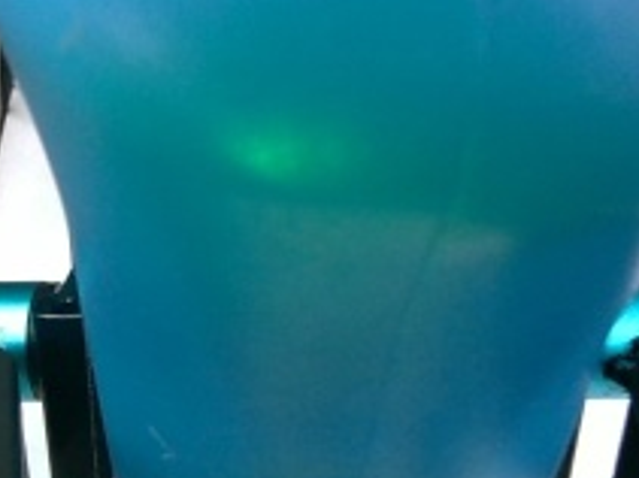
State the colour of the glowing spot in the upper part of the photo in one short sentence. The glowing spot is green.
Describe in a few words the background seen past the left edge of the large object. A plain, bright white background
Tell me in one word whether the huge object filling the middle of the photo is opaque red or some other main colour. Blue
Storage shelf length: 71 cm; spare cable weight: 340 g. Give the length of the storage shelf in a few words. 71 cm
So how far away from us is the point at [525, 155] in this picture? 0.041 m
